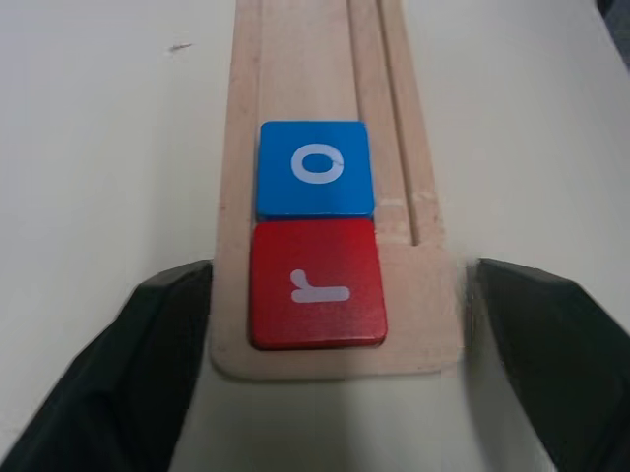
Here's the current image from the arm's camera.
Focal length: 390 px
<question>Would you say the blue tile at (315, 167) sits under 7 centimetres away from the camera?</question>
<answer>no</answer>
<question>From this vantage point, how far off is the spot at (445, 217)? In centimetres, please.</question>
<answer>The depth is 11.2 centimetres.</answer>
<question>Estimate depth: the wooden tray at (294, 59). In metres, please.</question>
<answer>0.133 metres or so.</answer>
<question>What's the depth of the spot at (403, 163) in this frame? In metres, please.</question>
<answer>Maybe 0.114 metres.</answer>
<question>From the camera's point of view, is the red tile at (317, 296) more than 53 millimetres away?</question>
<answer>yes</answer>
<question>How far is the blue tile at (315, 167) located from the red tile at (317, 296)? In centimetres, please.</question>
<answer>The distance is about 3.6 centimetres.</answer>
